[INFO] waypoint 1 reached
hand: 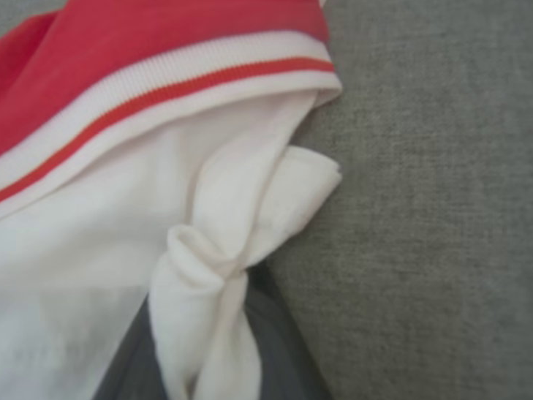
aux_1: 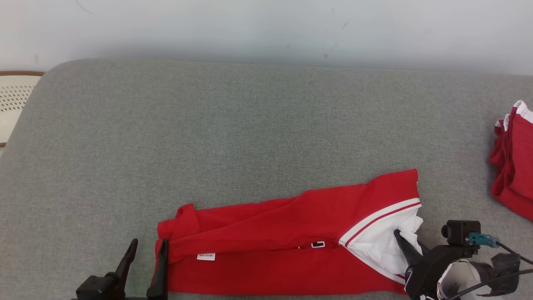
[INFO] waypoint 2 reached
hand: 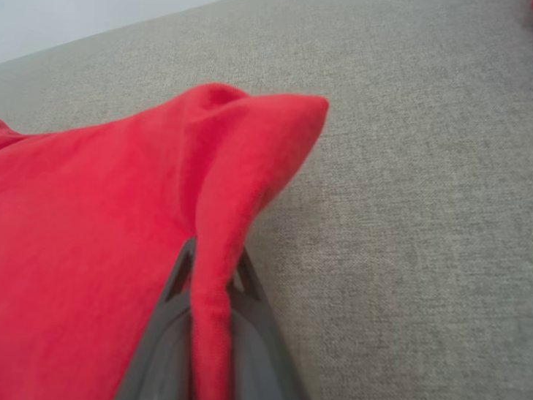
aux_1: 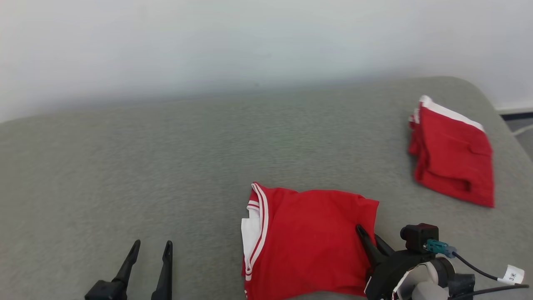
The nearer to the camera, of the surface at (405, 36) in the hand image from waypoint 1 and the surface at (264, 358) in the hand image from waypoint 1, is the surface at (264, 358) in the hand image from waypoint 1.
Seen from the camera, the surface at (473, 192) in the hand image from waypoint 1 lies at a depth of 76 mm.
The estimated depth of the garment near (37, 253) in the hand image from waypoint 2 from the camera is 135 mm.
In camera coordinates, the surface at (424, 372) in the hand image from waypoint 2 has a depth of 98 mm.
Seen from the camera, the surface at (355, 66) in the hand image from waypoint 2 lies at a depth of 176 mm.
